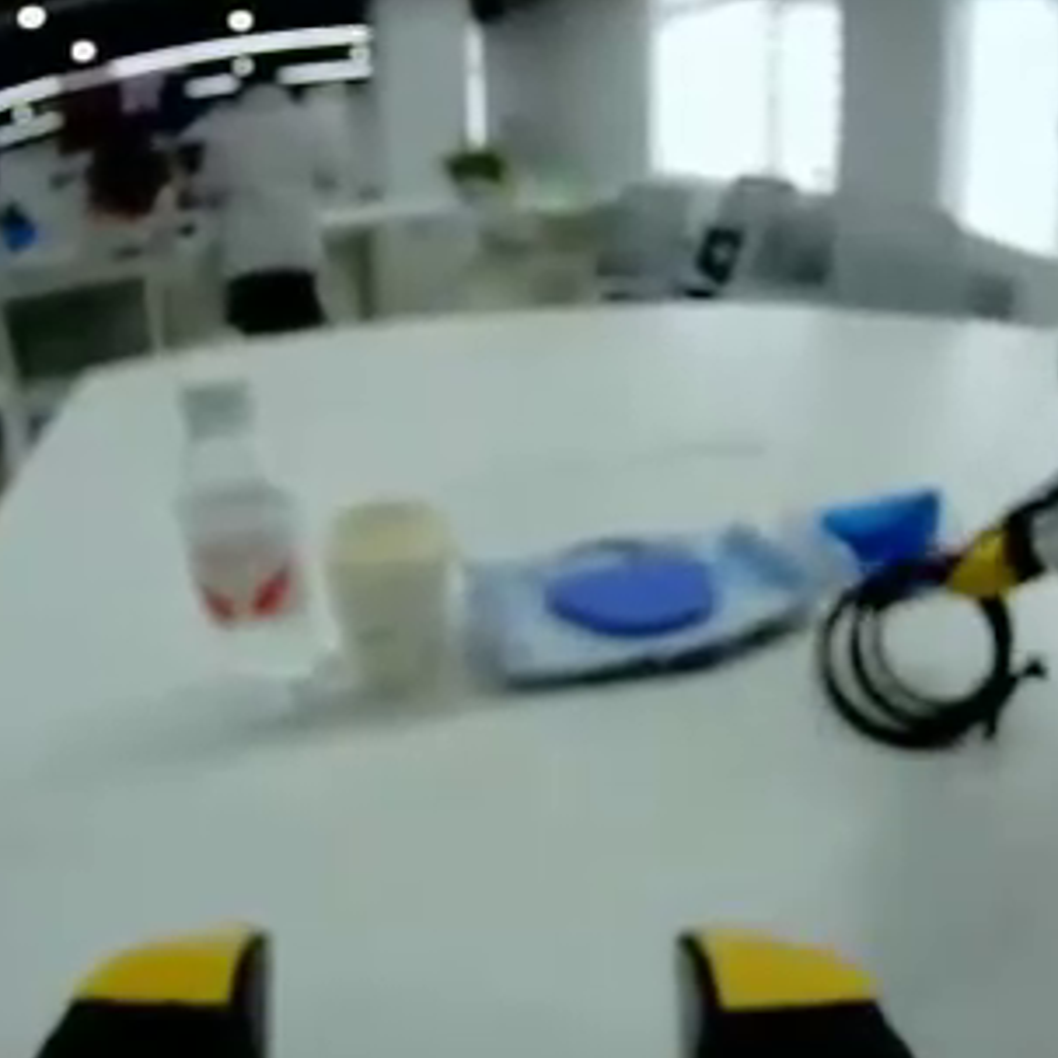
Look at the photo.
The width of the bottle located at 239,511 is 2.0 inches.
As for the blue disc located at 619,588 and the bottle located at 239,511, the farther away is the blue disc.
